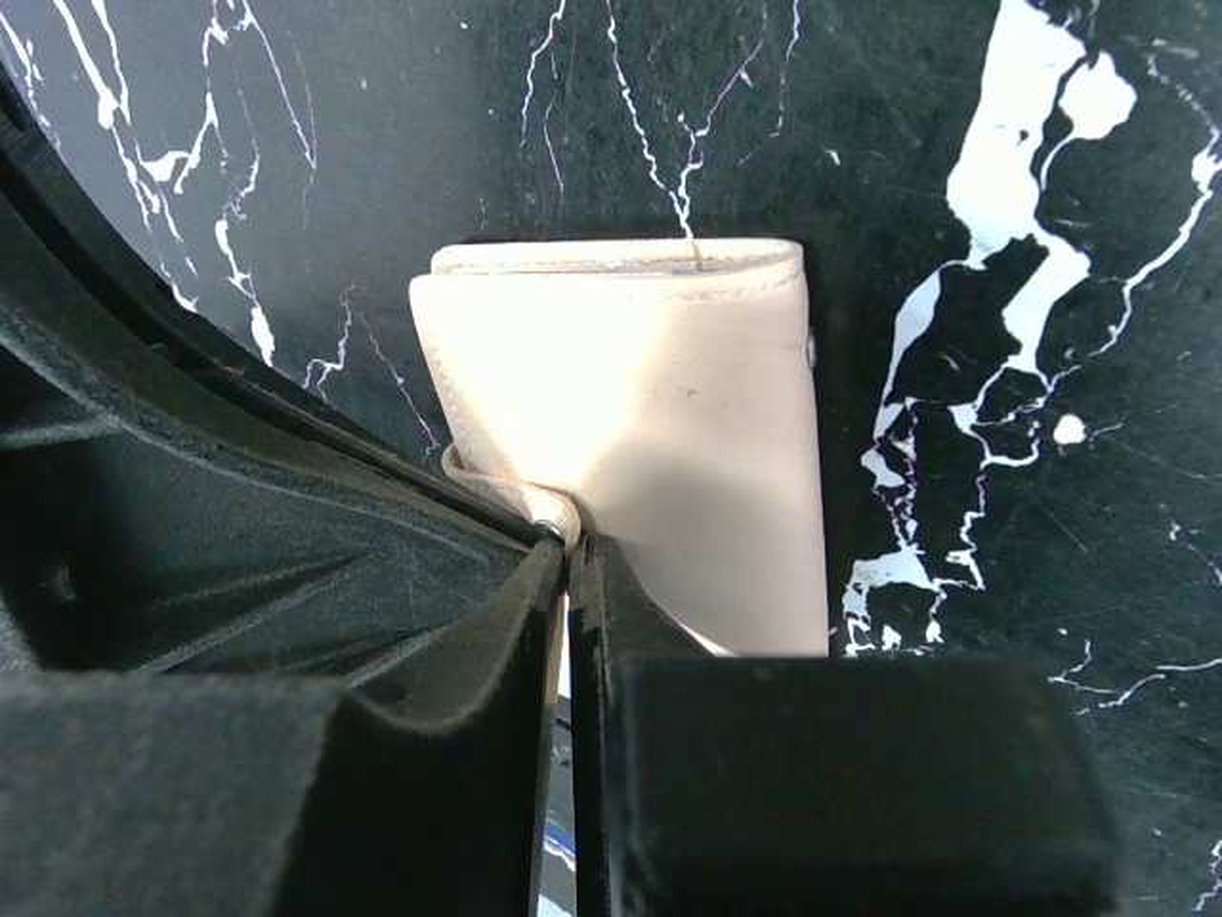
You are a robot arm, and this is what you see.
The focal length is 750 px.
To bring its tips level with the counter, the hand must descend 0.019 m.
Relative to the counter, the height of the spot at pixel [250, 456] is 0.064 m.
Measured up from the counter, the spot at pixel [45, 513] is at 0.084 m.
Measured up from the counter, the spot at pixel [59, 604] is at 0.089 m.
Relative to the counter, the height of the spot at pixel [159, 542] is 0.075 m.
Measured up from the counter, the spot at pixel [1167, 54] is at 0.000 m.
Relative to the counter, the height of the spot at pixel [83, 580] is 0.084 m.
